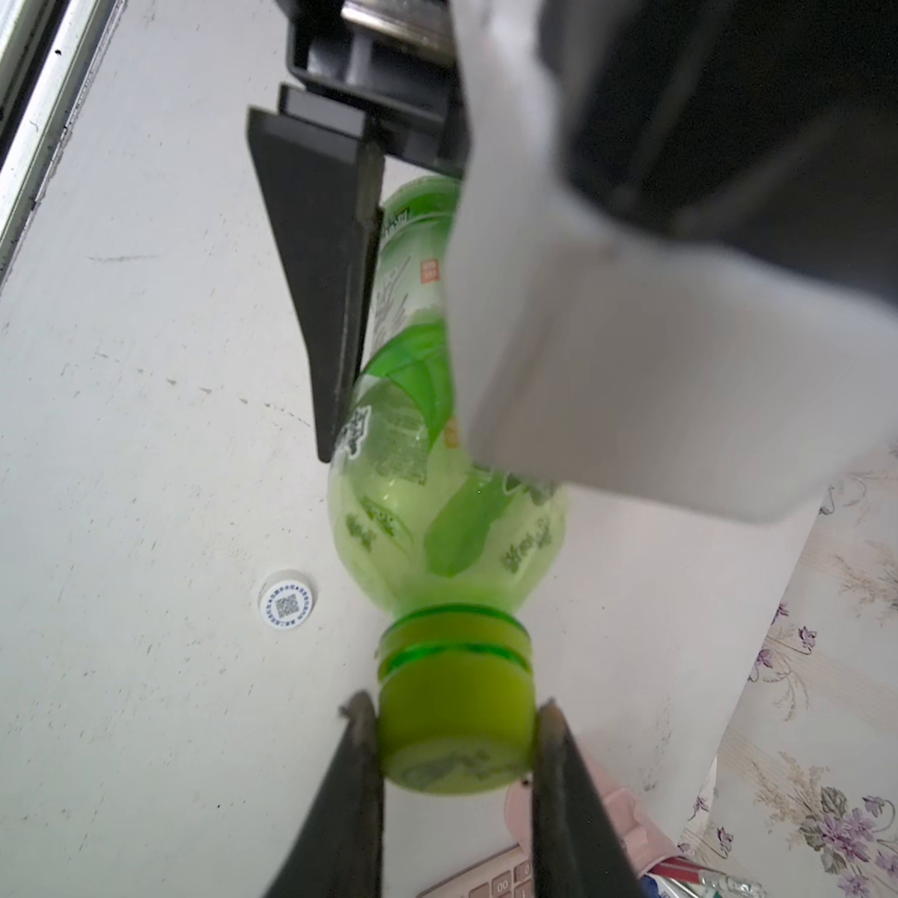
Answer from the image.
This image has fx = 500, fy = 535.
### Shove the yellow-green cap at x=453, y=732 toward the white cap at x=286, y=605: does it go left or right in this picture?
Left.

### Which direction would be a mistaken instruction for sliding from the yellow-green cap at x=453, y=732 over to the white cap at x=286, y=605 in this image, left or right?
Right.

